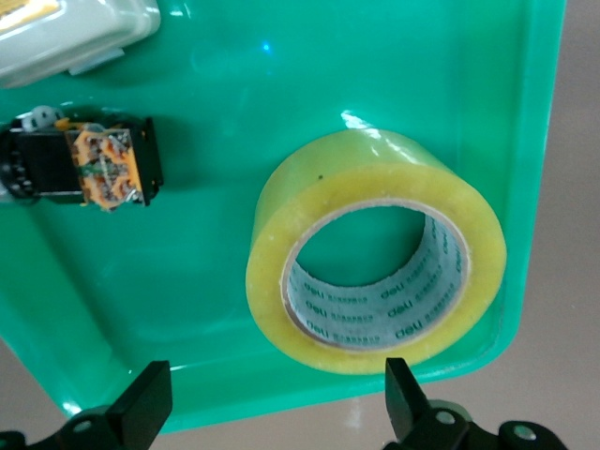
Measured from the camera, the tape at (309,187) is 13.4cm away.
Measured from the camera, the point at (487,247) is 14.9cm away.
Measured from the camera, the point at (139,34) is 12.0cm away.
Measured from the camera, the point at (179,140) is 16.6cm away.
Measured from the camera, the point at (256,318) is 15.9cm away.
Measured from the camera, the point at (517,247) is 17.7cm away.
